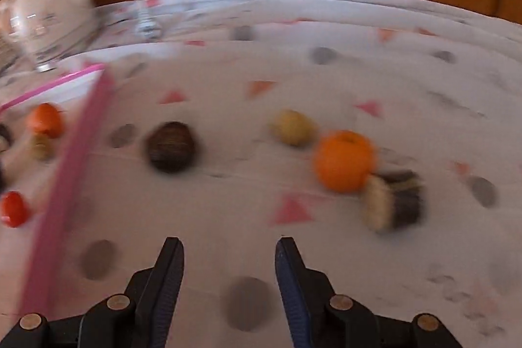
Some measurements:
Input: Check whether the width of the yellowish fruit is under 0.76 in.
[1] Yes
[2] No
Output: 2
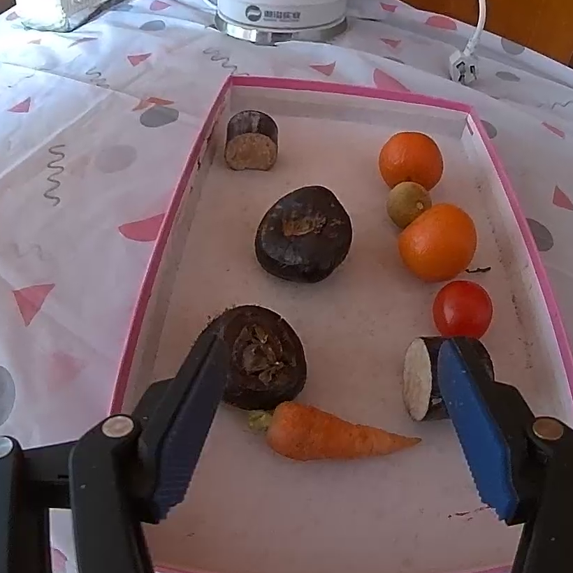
Input: Check whether the width of the short dark cylinder is under 0.64 in.
[1] Yes
[2] No
Output: 2
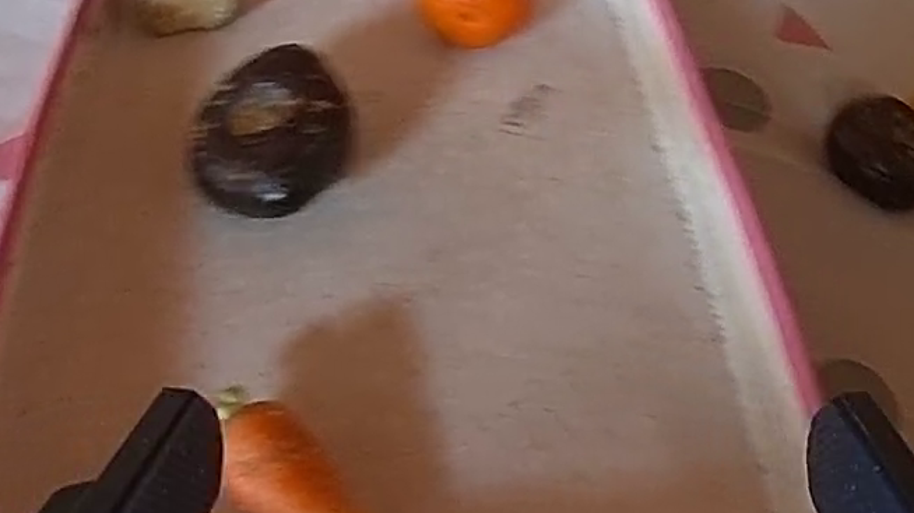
Input: Check whether the width of the dark round fruit is under 1 in.
[1] No
[2] Yes
Output: 1
